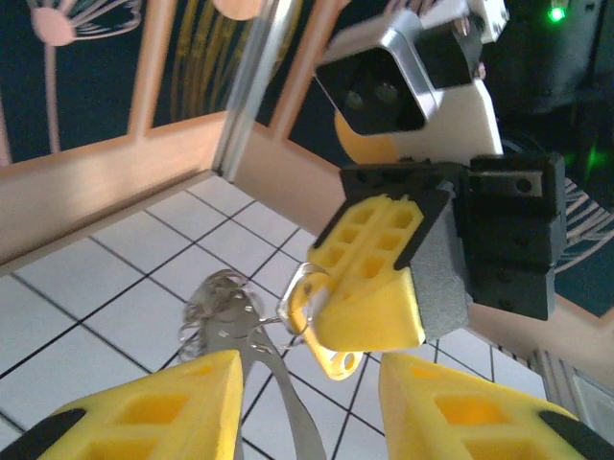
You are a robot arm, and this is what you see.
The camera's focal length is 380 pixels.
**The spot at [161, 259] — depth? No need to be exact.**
515mm

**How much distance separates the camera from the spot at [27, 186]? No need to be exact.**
409mm

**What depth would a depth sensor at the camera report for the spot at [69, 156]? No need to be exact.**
441mm

